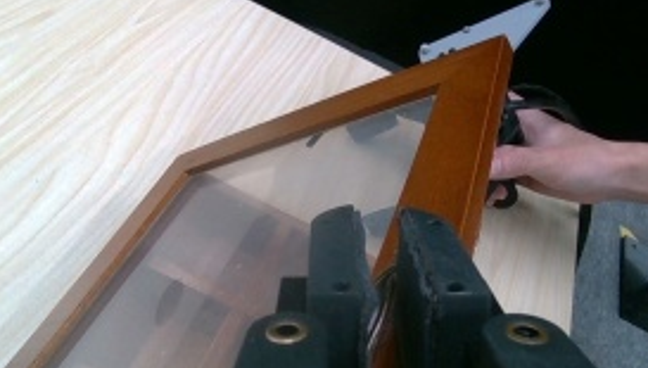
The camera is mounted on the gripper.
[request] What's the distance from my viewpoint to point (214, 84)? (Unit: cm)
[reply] 45.0 centimetres.
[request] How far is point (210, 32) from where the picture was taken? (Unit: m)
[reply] 0.495 metres.
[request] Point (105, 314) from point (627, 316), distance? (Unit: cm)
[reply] 150.3 centimetres.
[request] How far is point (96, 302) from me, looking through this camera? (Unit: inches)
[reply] 10.1 inches.
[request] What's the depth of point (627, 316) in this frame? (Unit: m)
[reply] 1.379 metres.
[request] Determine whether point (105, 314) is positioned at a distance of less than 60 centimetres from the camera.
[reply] Yes.
